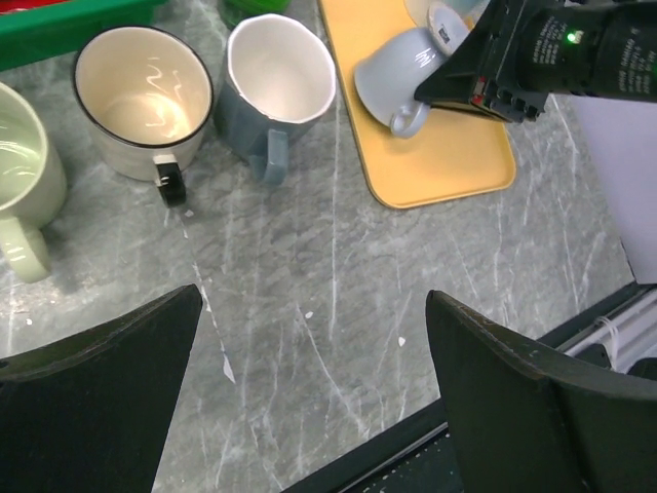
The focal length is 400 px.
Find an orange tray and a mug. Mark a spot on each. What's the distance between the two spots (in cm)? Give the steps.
Orange tray: at (459, 156), depth: about 49.0 cm
Mug: at (142, 84), depth: about 32.9 cm
Offset across the image: about 31.5 cm
Depth offset = 49.0 - 32.9 = 16.1 cm
Straight-line distance = sqrt(offset across the image^2 + depth offset^2) = sqrt(31.5^2 + 16.1^2) = 35.4 cm
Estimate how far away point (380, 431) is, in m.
0.391
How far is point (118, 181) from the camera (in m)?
0.332
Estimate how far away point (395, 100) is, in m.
0.393
